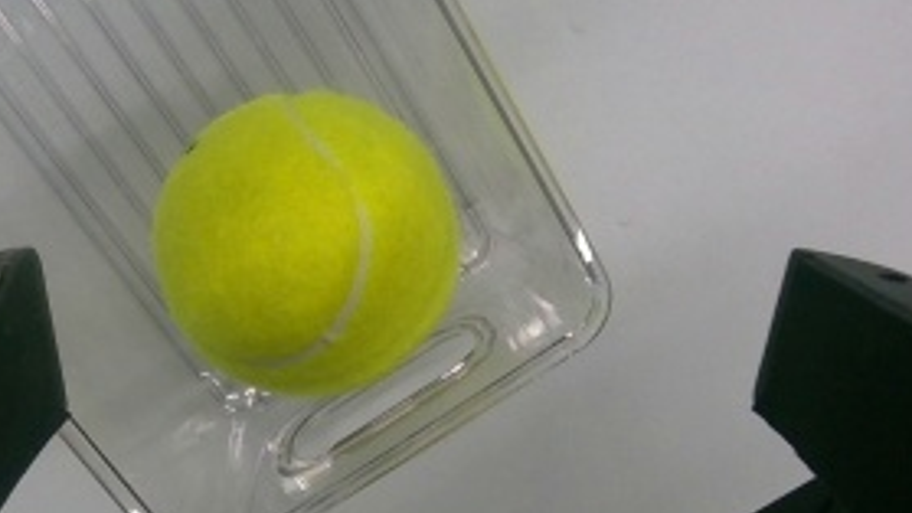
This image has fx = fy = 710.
**Question:** Dragging the ball to the right in the image: away from the centre or toward the centre?
A: toward the centre B: away from the centre
**Answer:** A

**Question:** Would the ball sit on the right once the photo is rotated through 180 degrees?
A: yes B: no
**Answer:** A

